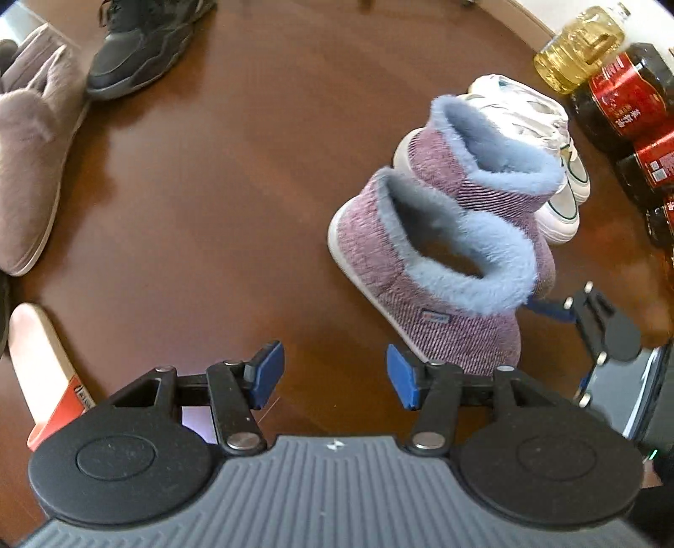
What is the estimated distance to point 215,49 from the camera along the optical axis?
0.32 metres

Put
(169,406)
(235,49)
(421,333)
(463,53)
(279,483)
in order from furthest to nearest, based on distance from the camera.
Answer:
(463,53) → (235,49) → (421,333) → (169,406) → (279,483)

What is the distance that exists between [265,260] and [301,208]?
65 mm

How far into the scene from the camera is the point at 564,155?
12.93 inches

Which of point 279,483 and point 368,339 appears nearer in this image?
point 279,483

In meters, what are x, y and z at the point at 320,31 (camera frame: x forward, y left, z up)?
(0.359, 0.035, 0.365)

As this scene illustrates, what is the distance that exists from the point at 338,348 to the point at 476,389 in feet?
0.71

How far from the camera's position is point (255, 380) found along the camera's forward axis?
0.10 meters

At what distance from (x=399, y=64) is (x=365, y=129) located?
151mm

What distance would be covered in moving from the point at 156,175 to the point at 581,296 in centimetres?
44.0

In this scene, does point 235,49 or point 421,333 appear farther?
point 235,49

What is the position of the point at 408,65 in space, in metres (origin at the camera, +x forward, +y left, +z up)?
(0.381, -0.096, 0.313)

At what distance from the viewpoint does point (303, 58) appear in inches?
13.53

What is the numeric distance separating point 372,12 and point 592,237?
0.54 meters

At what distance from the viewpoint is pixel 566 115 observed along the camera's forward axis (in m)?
0.31

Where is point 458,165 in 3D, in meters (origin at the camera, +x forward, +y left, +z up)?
(0.240, -0.097, 0.094)

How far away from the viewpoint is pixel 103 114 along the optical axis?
0.27 meters

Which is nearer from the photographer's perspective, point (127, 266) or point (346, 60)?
point (127, 266)

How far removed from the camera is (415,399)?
0.10m

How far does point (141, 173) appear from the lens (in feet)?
0.91

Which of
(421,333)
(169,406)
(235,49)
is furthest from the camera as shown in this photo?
(235,49)

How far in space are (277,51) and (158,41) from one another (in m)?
0.16

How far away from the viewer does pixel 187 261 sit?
278 millimetres
